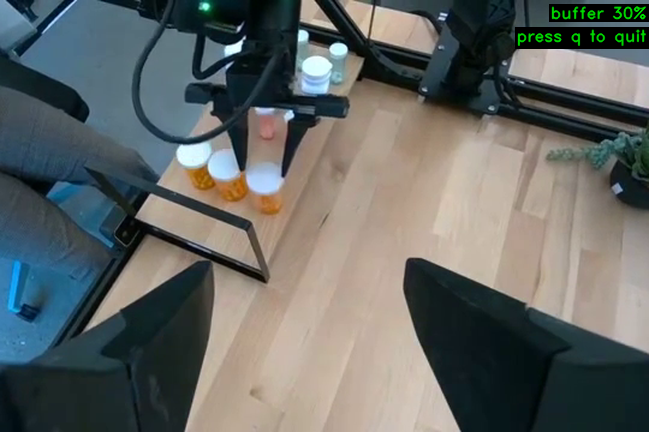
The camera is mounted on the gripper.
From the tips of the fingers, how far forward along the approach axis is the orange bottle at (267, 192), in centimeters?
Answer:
35.5 cm
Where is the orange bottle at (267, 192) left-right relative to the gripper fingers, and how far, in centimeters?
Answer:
Left: 2.5 cm
